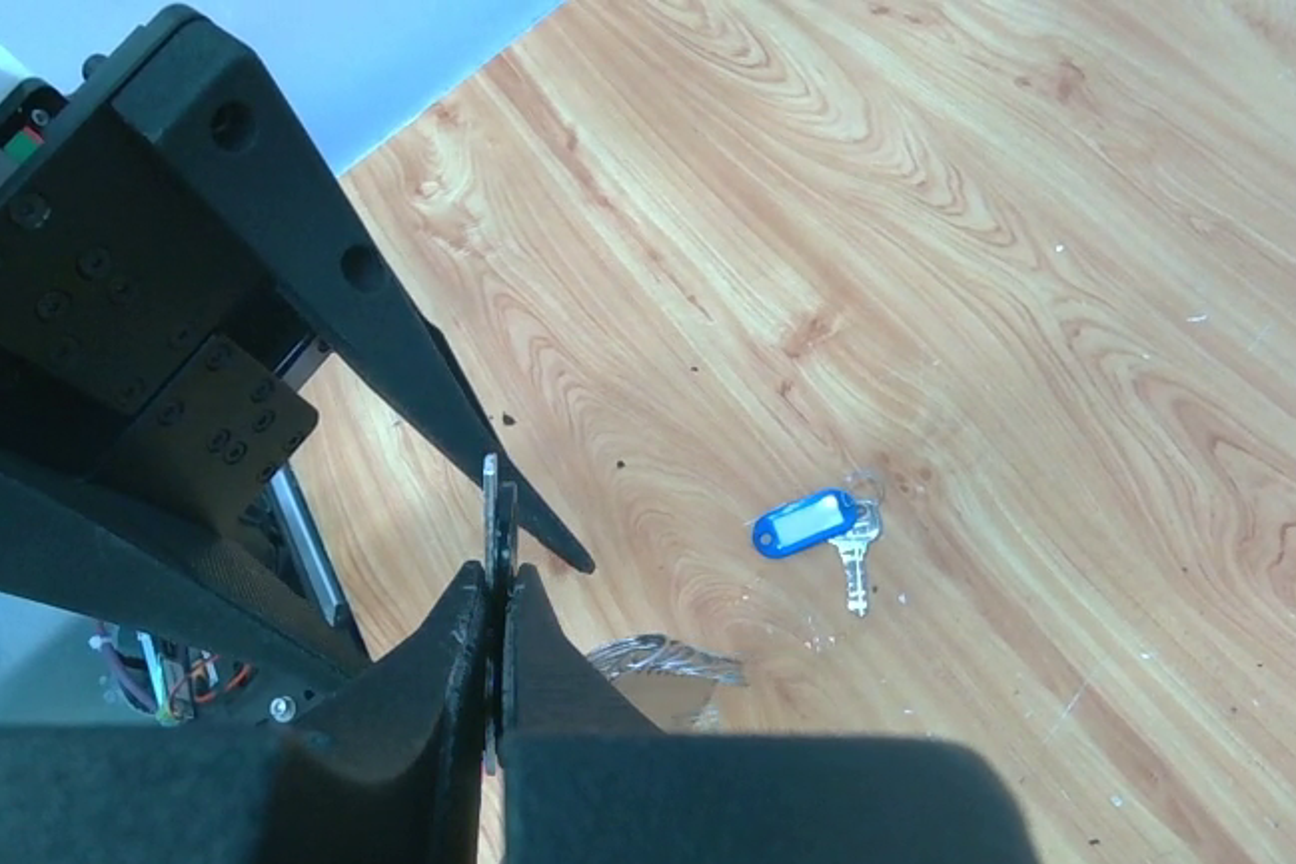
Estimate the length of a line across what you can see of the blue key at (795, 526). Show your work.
Physical span: about 4.8 cm
Edges: (753, 544), (853, 502)
Span in the image = sqrt((853 - 753)^2 + (544 - 502)^2) = 108 px
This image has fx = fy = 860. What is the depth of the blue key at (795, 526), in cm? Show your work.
Distance = focal length * physical span / span in the image = 860 * 4.8 / 108 = 38.2 cm
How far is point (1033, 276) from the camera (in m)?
0.399
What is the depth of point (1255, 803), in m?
0.302
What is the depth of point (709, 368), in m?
0.446
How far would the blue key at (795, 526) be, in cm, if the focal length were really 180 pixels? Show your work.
Distance = focal length * physical span / span in the image = 180 * 4.8 / 108 = 8.0 cm
